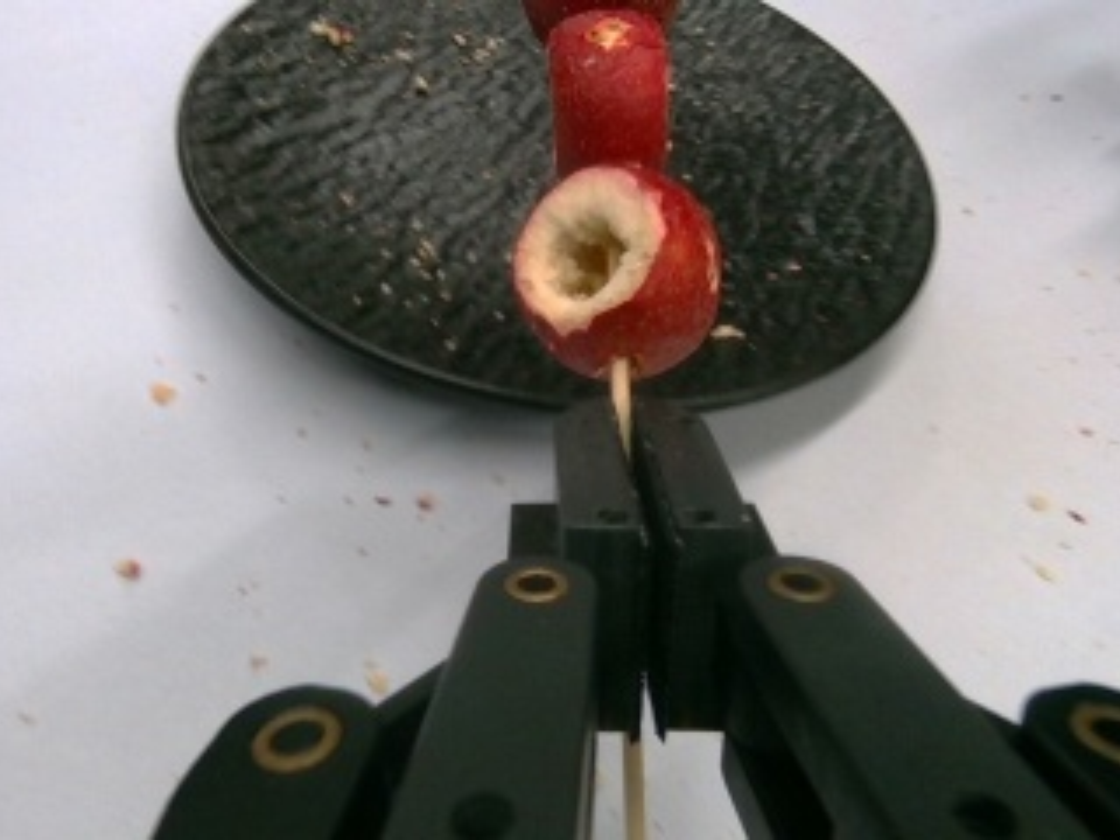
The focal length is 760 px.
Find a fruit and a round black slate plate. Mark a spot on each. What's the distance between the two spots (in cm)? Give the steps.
Fruit: pixel (614, 246), depth ≈ 9.9 cm
Round black slate plate: pixel (369, 145), depth ≈ 21.1 cm
Gap in the image plane ≈ 7.9 cm
Depth gap = 21.1 − 9.9 = 11.2 cm
Distance = √(gap in the image plane² + depth gap²) = √(7.9² + 11.2²) = 13.7 cm
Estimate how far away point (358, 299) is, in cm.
16.8
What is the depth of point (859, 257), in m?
0.201
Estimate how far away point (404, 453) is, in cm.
17.0
